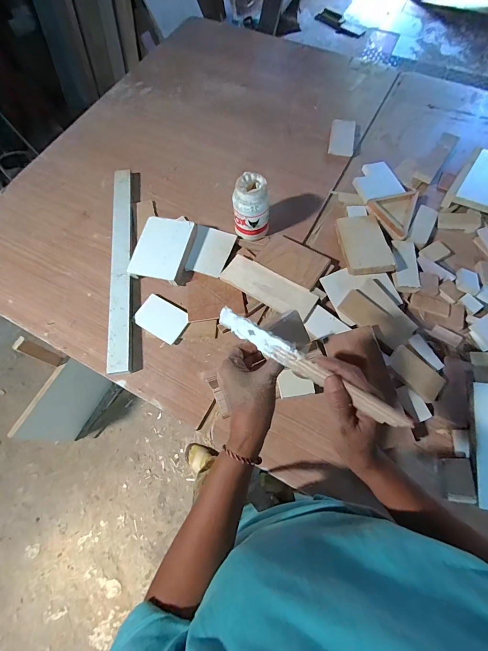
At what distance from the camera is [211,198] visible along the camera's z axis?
79.9 centimetres

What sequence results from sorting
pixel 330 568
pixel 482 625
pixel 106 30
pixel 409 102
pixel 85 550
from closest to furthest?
pixel 482 625
pixel 330 568
pixel 409 102
pixel 85 550
pixel 106 30

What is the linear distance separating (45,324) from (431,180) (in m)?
0.977

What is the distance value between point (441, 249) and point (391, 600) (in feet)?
2.240

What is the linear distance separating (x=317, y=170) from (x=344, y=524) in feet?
2.656

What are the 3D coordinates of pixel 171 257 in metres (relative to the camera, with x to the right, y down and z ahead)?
(-0.159, -0.149, 0.676)

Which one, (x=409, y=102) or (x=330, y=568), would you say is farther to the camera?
(x=409, y=102)

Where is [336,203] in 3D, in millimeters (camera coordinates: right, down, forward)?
(227, -298, 758)

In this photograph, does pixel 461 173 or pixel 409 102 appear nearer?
pixel 461 173

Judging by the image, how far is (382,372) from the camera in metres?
0.552

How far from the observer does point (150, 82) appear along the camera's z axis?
1.002 meters

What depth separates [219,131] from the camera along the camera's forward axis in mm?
890

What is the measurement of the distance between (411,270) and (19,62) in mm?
2674

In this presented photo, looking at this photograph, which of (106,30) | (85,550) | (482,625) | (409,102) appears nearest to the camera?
(482,625)

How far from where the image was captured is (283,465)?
0.543 meters

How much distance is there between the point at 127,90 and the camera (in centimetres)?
97.1

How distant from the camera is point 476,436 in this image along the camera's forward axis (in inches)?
20.80

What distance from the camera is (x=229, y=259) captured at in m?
0.690

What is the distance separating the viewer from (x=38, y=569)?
3.742ft

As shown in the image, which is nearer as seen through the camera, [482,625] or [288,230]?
[482,625]

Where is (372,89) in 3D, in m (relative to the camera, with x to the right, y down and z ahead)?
(0.399, -0.731, 0.957)

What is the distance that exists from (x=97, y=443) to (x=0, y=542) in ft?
1.570

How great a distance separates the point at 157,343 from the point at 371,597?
0.518 meters
